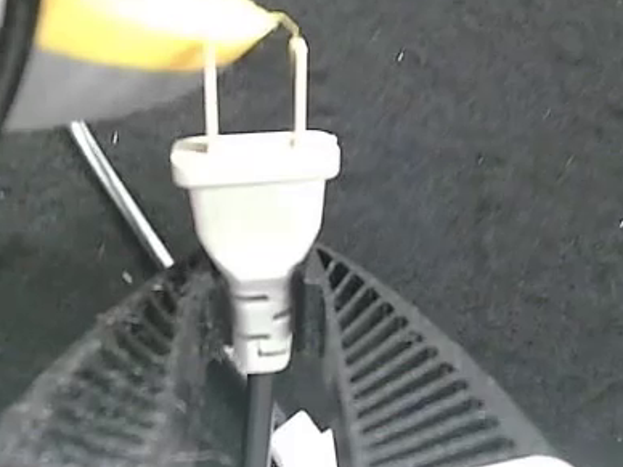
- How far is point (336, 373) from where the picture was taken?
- 10.1 cm
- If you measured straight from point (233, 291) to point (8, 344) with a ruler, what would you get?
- 8.0 cm
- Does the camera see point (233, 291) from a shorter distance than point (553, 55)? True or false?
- true
